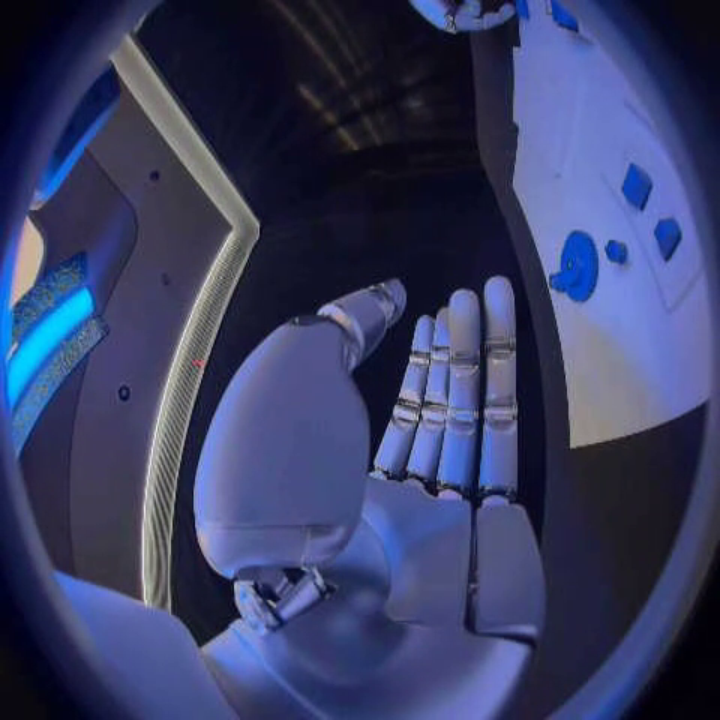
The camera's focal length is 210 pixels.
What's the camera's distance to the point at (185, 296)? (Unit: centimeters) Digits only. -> 111
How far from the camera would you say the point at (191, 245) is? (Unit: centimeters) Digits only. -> 110
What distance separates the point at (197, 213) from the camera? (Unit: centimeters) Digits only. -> 110
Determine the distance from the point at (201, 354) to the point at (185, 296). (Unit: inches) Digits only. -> 14
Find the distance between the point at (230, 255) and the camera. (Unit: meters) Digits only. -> 1.34
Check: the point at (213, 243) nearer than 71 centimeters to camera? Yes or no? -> No.
